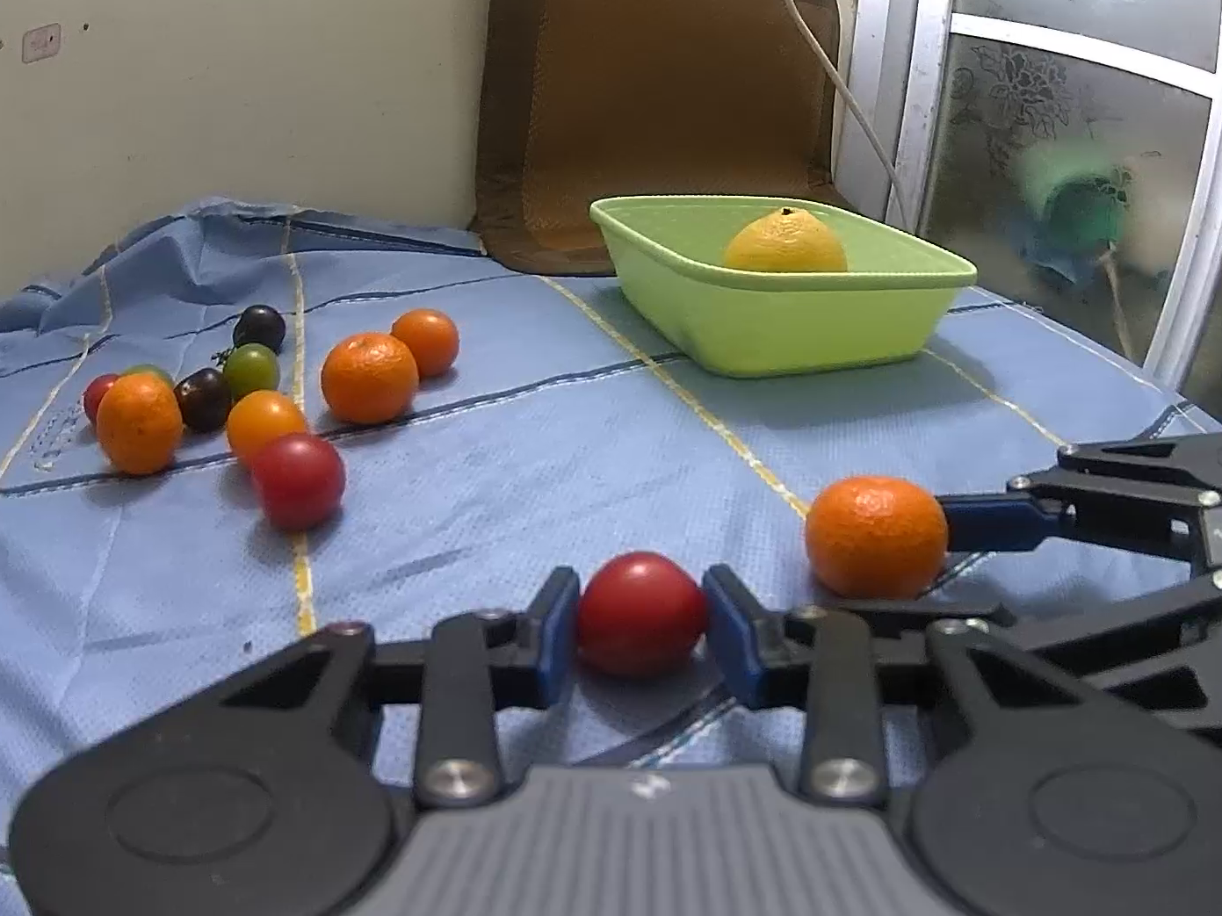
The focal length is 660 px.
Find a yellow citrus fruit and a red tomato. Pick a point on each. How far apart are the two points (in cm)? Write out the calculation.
Yellow citrus fruit: pixel (785, 243), depth ≈ 31.9 cm
Red tomato: pixel (640, 625), depth ≈ 13.7 cm
Gap across the image ≈ 15.5 cm
Depth gap = 31.9 − 13.7 = 18.2 cm
Total distance = √(gap across the image² + depth gap²) = √(15.5² + 18.2²) = 23.9 cm
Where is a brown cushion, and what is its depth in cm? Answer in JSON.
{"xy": [661, 83], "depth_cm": 50.8}
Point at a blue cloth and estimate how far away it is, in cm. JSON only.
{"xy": [502, 487], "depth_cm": 21.5}
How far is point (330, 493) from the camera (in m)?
0.19
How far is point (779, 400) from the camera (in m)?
0.28
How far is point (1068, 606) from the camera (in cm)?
18.1
